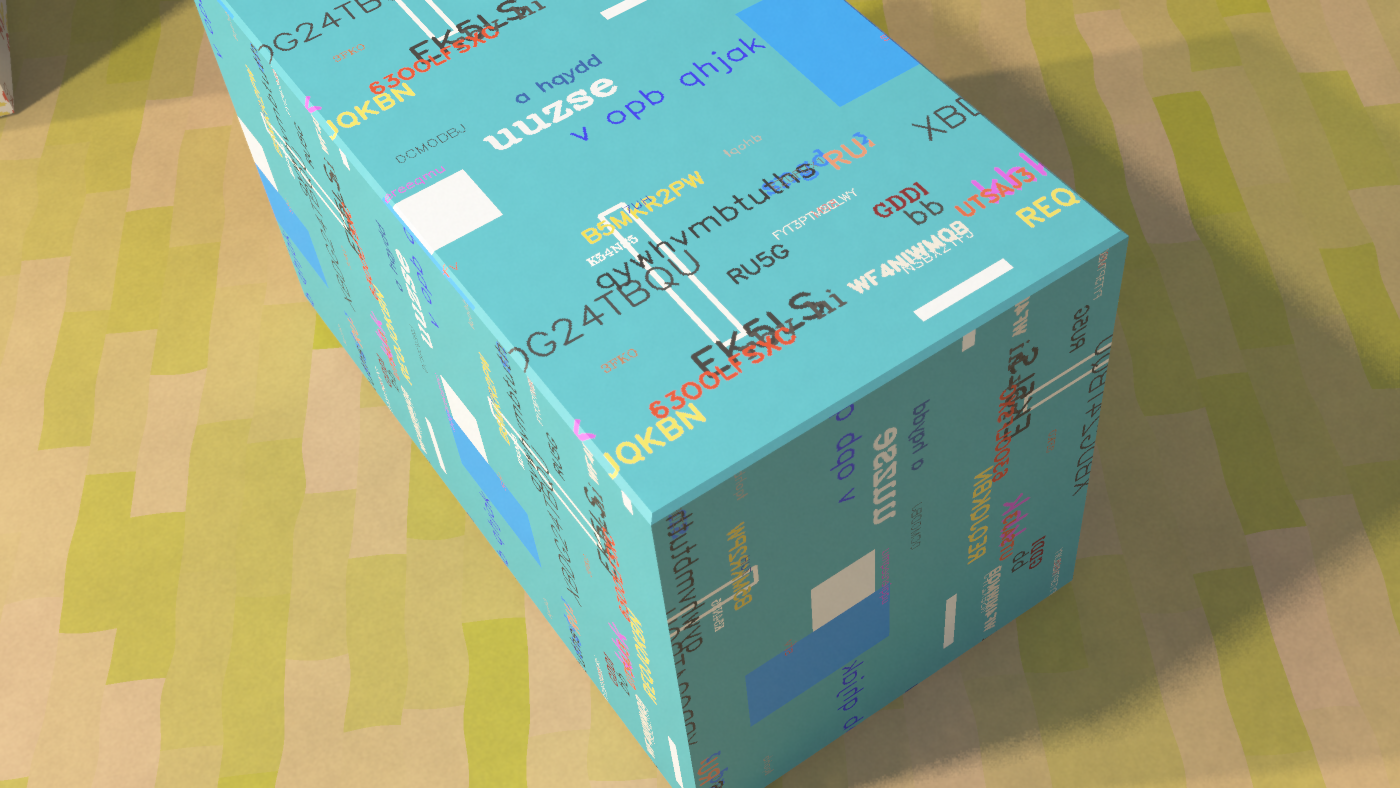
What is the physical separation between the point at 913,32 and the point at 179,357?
0.518ft

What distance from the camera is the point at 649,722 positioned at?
255 mm

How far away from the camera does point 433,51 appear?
250 millimetres

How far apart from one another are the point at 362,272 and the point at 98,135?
0.401ft

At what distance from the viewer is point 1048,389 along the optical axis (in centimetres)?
23.4

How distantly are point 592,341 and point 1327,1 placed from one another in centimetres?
21.5

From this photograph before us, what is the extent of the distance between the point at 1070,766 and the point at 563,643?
8.0 centimetres

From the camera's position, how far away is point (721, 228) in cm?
22.5

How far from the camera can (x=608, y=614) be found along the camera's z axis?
0.24m

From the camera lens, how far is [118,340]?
329 millimetres

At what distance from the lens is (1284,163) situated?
335mm

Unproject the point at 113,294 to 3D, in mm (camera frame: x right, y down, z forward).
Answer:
(-110, -19, 336)

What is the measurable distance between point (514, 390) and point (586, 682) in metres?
0.07

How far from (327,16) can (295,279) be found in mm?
88

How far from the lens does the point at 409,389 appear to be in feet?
0.94

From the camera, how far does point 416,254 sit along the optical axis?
232 mm

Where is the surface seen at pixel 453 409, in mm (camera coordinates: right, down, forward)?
(-36, 2, 263)

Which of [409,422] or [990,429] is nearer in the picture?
[990,429]

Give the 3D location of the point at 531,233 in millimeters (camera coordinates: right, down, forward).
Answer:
(-21, -20, 227)

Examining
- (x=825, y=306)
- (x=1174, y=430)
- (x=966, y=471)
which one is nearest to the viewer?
(x=825, y=306)

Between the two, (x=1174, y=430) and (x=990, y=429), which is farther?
(x=1174, y=430)

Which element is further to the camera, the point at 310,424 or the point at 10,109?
the point at 10,109

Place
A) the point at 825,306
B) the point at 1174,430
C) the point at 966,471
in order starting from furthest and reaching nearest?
the point at 1174,430 > the point at 966,471 > the point at 825,306
